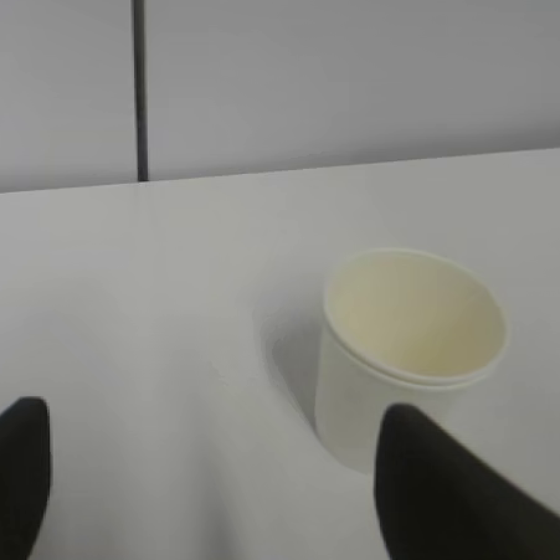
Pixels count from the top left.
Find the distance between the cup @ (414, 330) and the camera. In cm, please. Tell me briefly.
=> Relative to the camera, the cup @ (414, 330) sits at a depth of 28.8 centimetres.
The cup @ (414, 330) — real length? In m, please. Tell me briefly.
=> At its longest, the cup @ (414, 330) measures roughly 0.095 metres.
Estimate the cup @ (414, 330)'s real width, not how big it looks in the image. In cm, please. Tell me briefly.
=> Edge to edge, the cup @ (414, 330) spans 6.6 centimetres.
